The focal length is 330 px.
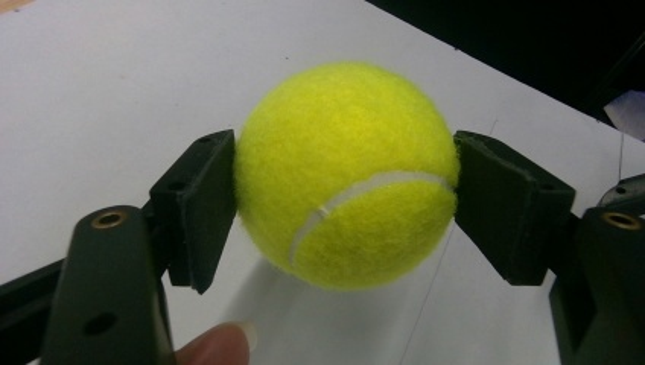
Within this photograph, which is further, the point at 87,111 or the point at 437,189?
the point at 87,111

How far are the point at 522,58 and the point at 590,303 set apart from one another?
75.7 cm

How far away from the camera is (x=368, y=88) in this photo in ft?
0.239

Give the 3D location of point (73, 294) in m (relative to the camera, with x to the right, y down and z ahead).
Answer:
(-0.040, 0.018, 0.052)

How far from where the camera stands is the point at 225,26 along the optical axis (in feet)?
0.788

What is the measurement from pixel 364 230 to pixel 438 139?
28mm

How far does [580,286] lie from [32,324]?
10.9 cm

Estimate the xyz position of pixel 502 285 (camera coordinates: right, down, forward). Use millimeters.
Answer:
(96, 54, 174)

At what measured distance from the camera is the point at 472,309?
164 mm

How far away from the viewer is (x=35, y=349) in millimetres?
63

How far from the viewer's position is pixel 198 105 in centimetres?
19.7

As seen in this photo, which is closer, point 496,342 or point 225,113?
point 496,342

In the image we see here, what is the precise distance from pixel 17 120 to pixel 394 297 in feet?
0.694

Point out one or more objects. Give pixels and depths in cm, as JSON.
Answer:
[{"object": "tennis ball", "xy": [346, 174], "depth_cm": 6.5}]

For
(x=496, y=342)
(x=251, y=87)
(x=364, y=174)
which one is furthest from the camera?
(x=251, y=87)

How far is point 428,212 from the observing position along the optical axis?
7.3 cm

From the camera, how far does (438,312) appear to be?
6.29 inches

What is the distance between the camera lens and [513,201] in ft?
0.255
